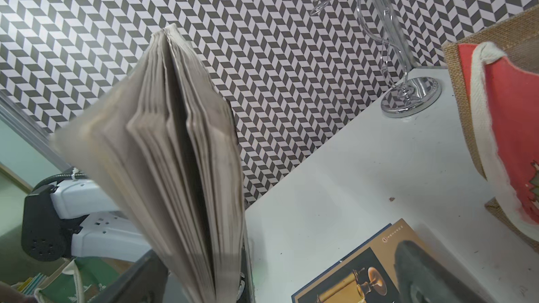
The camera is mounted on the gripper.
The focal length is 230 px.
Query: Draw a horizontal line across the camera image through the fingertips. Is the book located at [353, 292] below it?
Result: yes
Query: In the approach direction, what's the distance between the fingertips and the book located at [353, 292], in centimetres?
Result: 11.5 centimeters
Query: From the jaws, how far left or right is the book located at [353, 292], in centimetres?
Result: 11.9 centimeters right
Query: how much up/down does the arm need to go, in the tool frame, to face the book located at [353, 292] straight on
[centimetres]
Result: 23.3 centimeters down
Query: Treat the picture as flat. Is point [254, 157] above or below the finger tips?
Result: above
